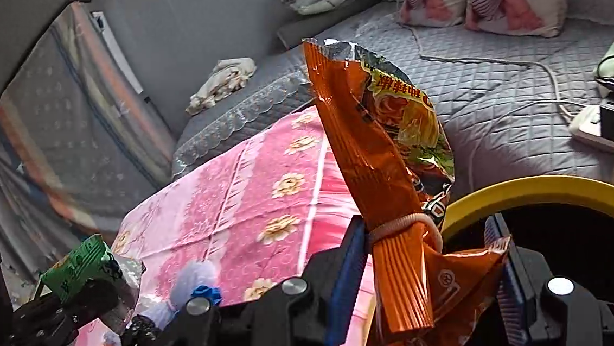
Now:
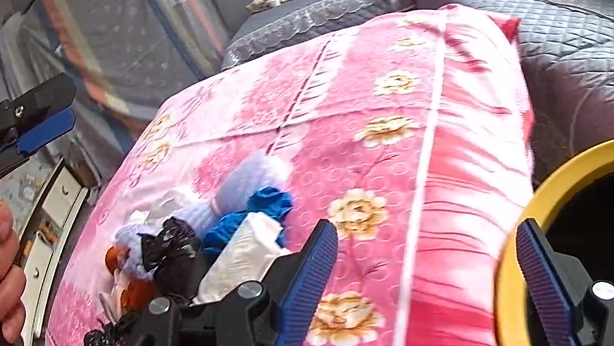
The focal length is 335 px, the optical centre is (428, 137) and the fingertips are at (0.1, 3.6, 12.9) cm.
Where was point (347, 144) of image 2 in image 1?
[253, 244]
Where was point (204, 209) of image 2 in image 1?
[164, 308]
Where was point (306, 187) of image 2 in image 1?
[229, 281]
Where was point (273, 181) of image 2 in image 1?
[205, 281]
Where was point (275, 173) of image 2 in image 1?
[206, 274]
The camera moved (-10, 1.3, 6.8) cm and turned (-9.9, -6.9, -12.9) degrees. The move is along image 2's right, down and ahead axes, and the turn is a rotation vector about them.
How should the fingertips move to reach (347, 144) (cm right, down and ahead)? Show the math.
Same point in image 1: (253, 244)
Lens distortion: too large to triangulate
Depth by eye ~ 29.9 cm
Right of the camera ~ -7.4 cm
Down from the camera ~ 0.6 cm
From the fingertips = (right, down, depth) - fingertips = (-7.4, 0.6, 29.9) - (0.1, 3.6, 12.9) = (-7.5, -3.0, 17.0) cm
Between the fingers? no
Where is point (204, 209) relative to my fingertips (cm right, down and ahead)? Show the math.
Same point in image 1: (164, 308)
Lens distortion: too large to triangulate
Depth by eye ~ 25.2 cm
Right of the camera ~ -20.5 cm
Down from the camera ~ 6.6 cm
From the fingertips = (right, down, depth) - fingertips = (-20.5, 6.6, 25.2) - (0.1, 3.6, 12.9) = (-20.6, 3.0, 12.3) cm
Between the fingers? no
